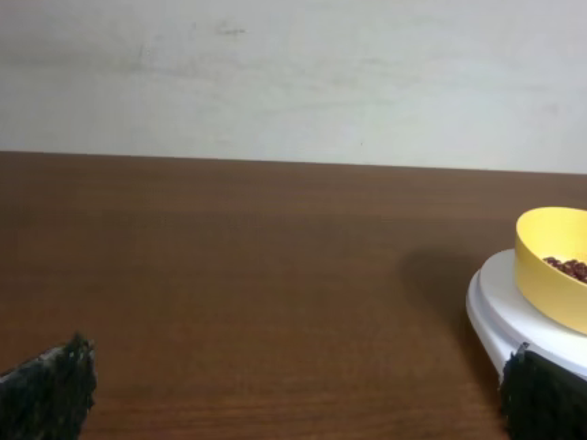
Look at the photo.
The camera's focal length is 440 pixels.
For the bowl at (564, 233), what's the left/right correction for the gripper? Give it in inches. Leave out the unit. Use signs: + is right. 8.6
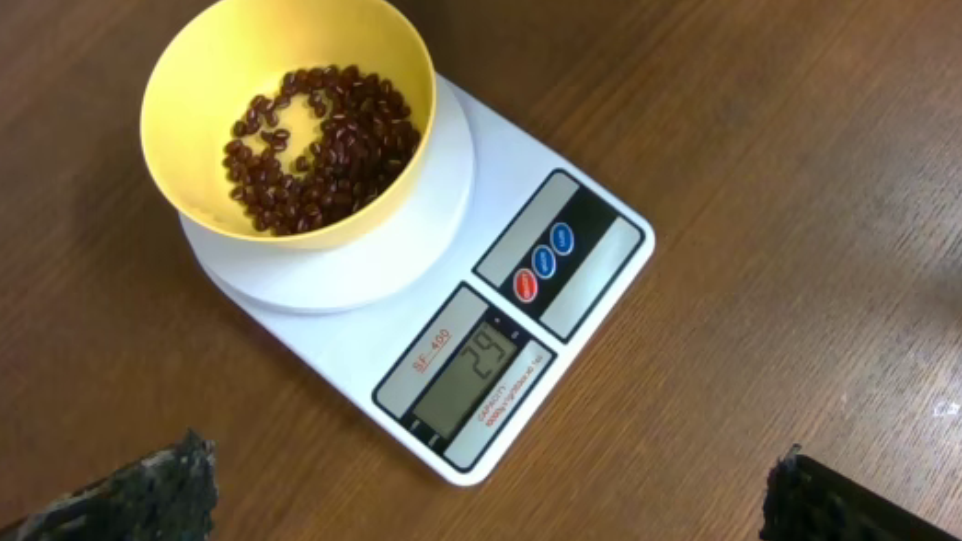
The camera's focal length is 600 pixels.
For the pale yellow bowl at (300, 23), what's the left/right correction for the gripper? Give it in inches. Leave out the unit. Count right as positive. -3.5
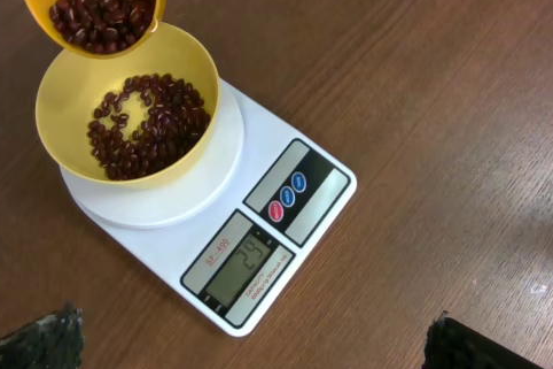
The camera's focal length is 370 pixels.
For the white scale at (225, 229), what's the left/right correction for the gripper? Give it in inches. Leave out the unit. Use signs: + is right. -1.0
